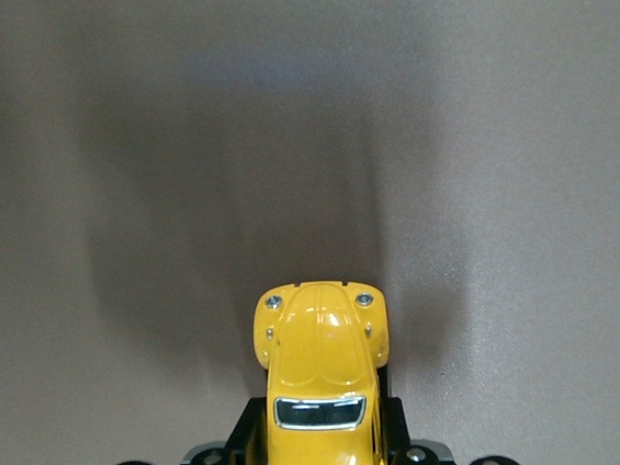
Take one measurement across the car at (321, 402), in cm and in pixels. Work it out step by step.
Actual size: about 3.4 cm
Opposite edges: (267, 402), (380, 402)
Size in pixels = 380 - 267 = 113 px
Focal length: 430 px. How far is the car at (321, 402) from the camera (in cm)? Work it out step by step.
Depth = focal length * actual size / size in pixels = 430 * 3.4 / 113 = 12.9 cm
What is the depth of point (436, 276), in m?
0.156
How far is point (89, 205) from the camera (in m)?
0.156
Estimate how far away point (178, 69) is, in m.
0.146
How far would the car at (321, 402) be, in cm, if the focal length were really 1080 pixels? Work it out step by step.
Depth = focal length * actual size / size in pixels = 1080 * 3.4 / 113 = 32.5 cm
